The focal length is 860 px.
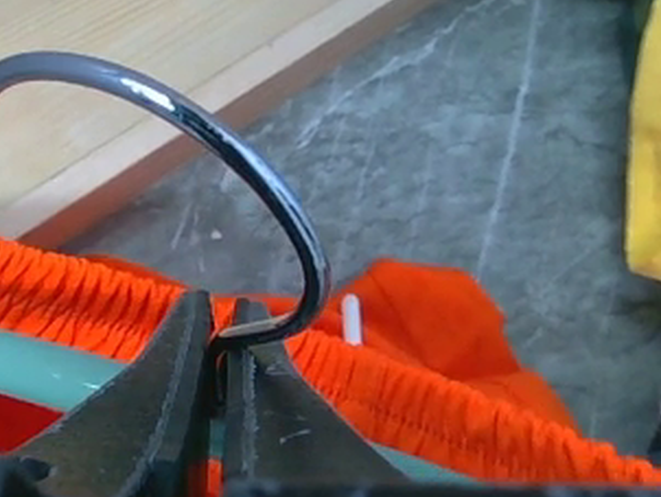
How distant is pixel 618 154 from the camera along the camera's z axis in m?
0.499

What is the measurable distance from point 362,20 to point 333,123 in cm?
6.1

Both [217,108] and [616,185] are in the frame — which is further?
[616,185]

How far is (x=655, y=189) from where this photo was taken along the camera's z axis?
0.431 metres

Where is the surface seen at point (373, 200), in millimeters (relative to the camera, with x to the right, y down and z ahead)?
(22, -26, 460)

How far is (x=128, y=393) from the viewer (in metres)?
0.098

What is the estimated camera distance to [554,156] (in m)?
0.490

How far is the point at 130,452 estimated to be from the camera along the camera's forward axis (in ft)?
0.264

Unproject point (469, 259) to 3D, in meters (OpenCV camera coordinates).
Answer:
(0.073, 0.006, 0.463)

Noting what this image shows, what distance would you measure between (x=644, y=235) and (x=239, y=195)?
20.1 centimetres

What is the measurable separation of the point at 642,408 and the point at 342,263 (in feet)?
0.573

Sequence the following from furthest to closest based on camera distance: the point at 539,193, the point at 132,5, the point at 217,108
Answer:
the point at 539,193, the point at 132,5, the point at 217,108

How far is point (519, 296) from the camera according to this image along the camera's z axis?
464mm

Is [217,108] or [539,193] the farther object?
[539,193]

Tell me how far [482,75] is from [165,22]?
0.181m

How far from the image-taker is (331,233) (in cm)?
45.0

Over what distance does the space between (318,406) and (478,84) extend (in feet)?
1.372

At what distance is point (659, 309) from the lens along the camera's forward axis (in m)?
0.480

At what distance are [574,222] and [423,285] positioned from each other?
103 millimetres

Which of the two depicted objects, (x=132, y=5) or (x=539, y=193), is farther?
(x=539, y=193)

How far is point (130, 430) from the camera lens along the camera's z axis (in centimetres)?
8.7

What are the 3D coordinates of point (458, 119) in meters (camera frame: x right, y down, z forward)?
(0.071, -0.072, 0.482)

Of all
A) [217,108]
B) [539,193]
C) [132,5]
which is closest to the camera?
[217,108]
